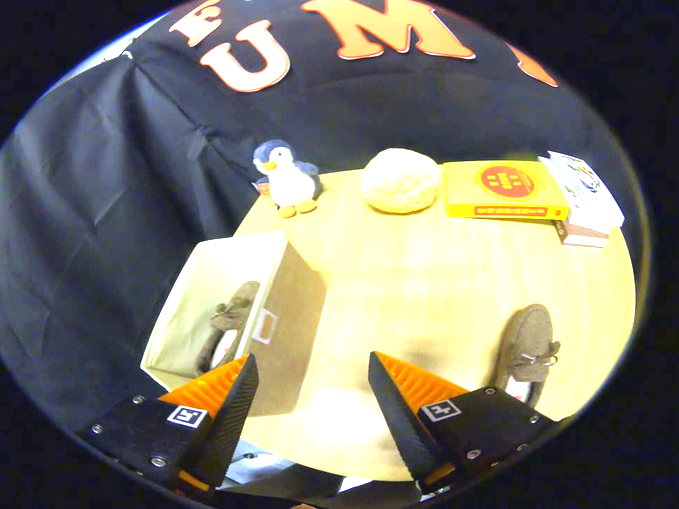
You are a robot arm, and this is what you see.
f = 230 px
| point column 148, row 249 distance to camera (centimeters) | 66 |
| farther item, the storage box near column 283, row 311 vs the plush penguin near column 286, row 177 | plush penguin |
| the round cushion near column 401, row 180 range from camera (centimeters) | 40 |
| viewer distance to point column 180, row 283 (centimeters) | 32 |
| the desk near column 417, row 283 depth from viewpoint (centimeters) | 37 |
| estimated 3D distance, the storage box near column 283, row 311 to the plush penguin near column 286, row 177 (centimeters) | 40 |
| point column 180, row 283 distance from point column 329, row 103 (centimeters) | 66 |
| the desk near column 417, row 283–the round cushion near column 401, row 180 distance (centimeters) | 21 |
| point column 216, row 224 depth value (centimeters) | 92 |
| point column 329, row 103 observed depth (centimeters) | 55 |
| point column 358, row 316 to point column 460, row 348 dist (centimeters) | 17 |
